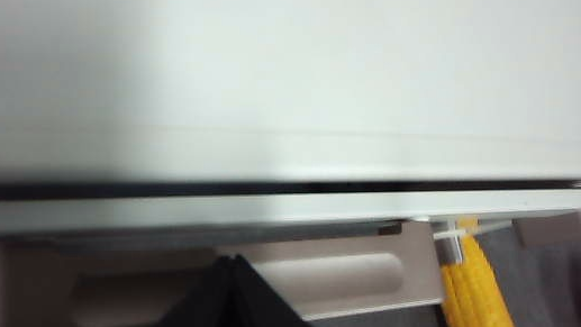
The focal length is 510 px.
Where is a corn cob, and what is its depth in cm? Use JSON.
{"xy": [482, 308], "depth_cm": 36.9}
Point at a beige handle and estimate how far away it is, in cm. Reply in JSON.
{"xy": [156, 302], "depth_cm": 13.5}
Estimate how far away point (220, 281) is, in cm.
11.4
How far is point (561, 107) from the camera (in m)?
0.19
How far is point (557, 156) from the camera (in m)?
0.18
